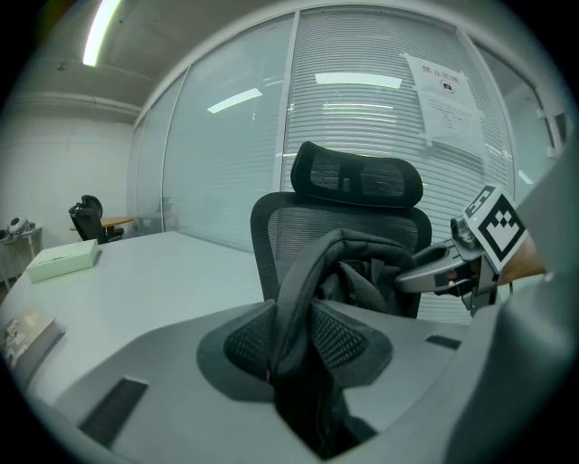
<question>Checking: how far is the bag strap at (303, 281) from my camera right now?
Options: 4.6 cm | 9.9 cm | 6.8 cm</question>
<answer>9.9 cm</answer>
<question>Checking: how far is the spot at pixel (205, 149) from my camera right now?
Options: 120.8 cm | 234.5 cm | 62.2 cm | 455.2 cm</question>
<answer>62.2 cm</answer>
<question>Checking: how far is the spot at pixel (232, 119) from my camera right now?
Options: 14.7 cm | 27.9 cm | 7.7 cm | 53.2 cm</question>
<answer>53.2 cm</answer>
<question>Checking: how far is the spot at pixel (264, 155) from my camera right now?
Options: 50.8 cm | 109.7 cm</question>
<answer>50.8 cm</answer>
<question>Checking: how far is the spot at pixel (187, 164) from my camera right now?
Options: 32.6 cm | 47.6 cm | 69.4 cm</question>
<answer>69.4 cm</answer>
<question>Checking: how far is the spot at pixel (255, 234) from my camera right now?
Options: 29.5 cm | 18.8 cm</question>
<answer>29.5 cm</answer>
